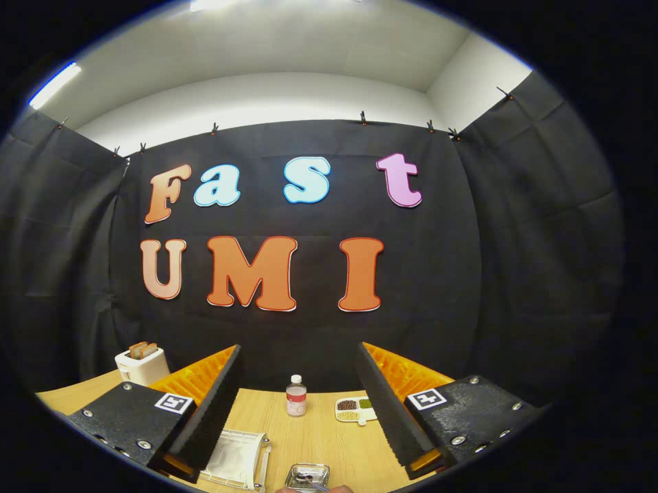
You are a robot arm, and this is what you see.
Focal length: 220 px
1. How far away from the viewer does the white toaster at column 143, row 365 sit, in m? Return JSON.
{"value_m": 0.421}
2. Q: distance between the white toaster at column 143, row 365 and the white divided dish at column 355, row 409, in m? Return JSON.
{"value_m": 0.688}
3. Length of the straight line joining point column 223, row 190 and point column 162, row 222, in m? Return JSON.
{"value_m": 0.341}
